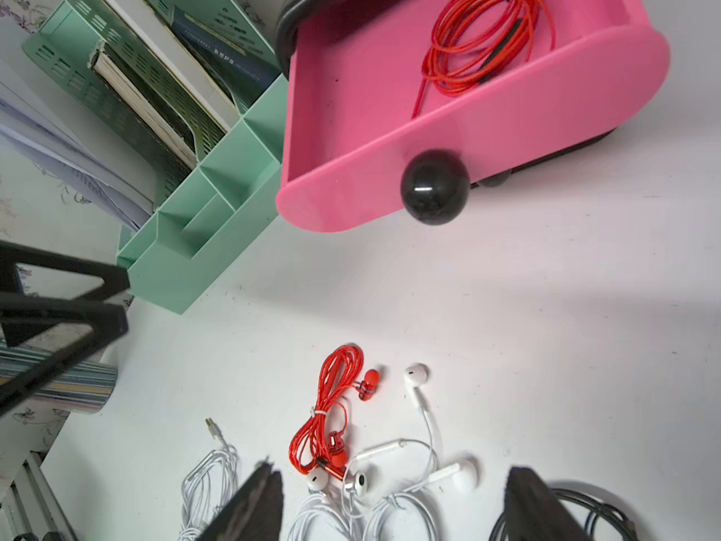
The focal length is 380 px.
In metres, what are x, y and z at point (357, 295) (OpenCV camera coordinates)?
(-0.001, 0.022, 0.353)

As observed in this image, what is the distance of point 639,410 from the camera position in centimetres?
19.1

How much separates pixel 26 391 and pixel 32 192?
574 millimetres

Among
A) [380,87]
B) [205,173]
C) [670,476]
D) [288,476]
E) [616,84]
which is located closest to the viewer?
[616,84]

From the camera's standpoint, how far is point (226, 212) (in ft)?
1.655

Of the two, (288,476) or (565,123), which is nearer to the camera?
(565,123)

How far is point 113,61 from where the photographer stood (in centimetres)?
49.4

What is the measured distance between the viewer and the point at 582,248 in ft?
0.807

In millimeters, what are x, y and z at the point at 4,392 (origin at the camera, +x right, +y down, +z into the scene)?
(-157, 50, 178)

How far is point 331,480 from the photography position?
11.22 inches

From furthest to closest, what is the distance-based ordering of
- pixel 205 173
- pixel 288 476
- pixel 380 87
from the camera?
1. pixel 205 173
2. pixel 288 476
3. pixel 380 87

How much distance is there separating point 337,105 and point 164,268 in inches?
13.51

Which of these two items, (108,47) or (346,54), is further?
(108,47)

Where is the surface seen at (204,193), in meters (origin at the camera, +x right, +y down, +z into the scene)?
(-0.200, -0.093, 0.504)

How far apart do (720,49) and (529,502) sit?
1.096 ft

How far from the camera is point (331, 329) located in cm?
35.4

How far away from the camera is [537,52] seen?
174 mm

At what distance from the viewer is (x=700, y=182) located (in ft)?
0.722

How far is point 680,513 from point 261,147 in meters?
0.507

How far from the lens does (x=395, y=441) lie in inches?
10.44

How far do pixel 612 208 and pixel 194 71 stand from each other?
1.663 ft

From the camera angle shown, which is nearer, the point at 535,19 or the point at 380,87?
the point at 535,19

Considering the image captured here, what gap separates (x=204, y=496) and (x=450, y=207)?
0.344m
